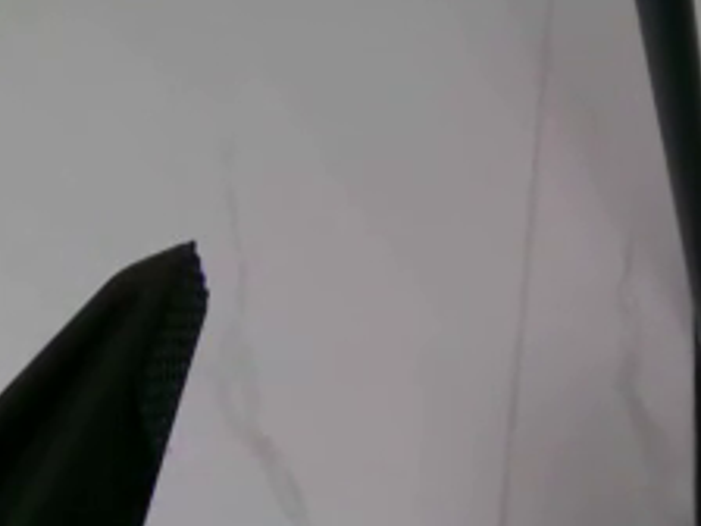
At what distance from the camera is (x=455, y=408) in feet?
2.68

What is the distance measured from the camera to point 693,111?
474 mm

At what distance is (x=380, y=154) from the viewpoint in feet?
3.16

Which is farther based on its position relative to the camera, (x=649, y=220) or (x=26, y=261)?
(x=26, y=261)

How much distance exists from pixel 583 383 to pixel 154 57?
599 mm

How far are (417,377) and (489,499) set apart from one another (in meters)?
0.12

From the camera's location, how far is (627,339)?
31.13 inches

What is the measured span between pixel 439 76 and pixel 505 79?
6.6 centimetres

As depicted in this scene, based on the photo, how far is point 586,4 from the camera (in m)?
0.96

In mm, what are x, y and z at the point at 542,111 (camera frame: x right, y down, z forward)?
(179, -139, 925)

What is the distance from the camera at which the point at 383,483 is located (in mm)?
807

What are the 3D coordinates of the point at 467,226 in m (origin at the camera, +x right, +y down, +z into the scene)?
(0.106, -0.031, 0.893)

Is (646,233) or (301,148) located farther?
(301,148)

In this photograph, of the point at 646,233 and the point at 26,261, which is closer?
the point at 646,233

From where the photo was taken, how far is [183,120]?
1.07 m

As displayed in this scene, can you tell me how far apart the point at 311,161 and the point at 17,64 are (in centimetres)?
40.1

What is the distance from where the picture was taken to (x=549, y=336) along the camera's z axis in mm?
817

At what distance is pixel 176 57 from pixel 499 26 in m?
0.35

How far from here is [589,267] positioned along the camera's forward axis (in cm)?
83.3

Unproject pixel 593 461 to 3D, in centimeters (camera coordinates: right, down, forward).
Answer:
(18.6, 15.2, 75.4)

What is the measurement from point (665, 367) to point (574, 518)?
13.7 cm
